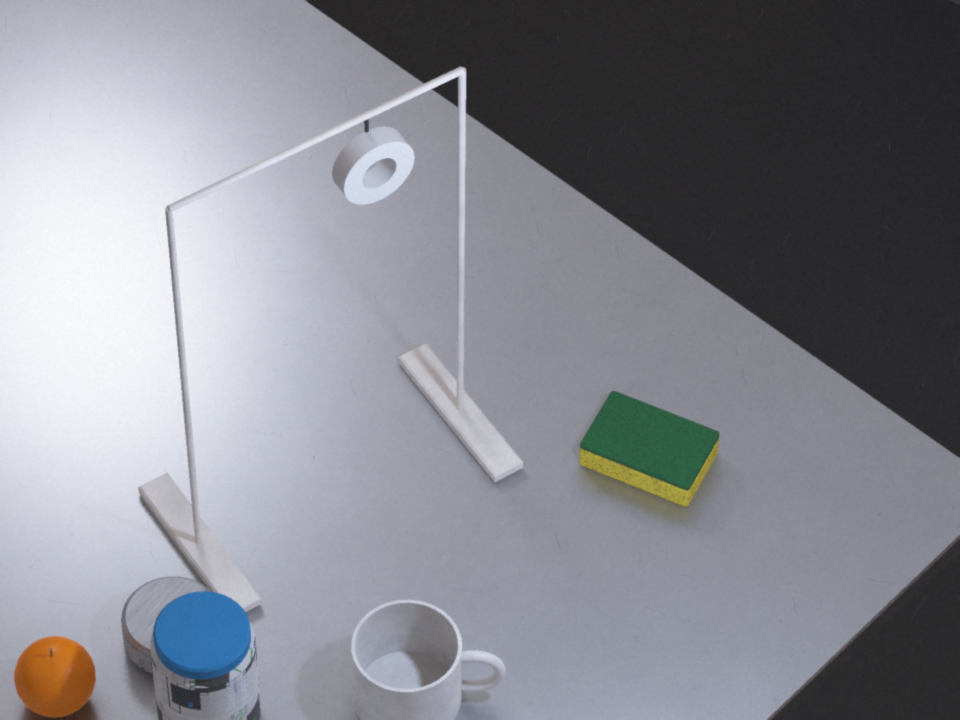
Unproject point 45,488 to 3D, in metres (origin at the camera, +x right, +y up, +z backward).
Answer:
(-0.383, -0.113, -3.254)

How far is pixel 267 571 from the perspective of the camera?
3.201m

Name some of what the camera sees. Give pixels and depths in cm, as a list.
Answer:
- sponge (649, 448): 324.8 cm
- mug (413, 664): 313.8 cm

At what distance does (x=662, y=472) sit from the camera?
323.2 cm

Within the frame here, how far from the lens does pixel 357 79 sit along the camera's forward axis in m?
3.558

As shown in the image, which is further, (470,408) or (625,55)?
(625,55)

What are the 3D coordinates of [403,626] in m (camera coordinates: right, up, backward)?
(-0.065, -0.225, -3.117)

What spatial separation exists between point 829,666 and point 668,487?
0.217 metres

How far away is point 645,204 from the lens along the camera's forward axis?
437.2cm

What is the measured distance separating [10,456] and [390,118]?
1.714ft

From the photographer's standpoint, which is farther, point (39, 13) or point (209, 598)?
point (39, 13)

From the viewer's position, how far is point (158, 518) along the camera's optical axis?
3229 mm

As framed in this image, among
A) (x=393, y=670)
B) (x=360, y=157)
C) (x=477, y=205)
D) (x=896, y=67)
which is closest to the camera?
(x=360, y=157)

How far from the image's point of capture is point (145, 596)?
3.141m

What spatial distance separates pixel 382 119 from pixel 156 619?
2.288ft

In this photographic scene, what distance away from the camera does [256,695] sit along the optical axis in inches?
120.61

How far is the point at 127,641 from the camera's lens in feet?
10.240

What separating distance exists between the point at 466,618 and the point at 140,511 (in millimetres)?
307
